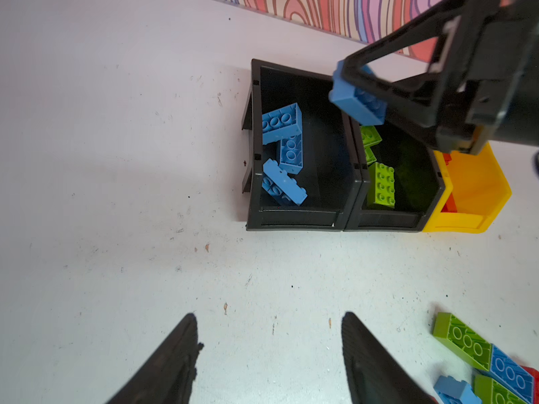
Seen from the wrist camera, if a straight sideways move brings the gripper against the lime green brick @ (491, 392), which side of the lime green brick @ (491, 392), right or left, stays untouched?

right

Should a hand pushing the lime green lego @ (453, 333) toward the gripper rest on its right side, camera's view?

yes

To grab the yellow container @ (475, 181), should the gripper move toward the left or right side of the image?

right

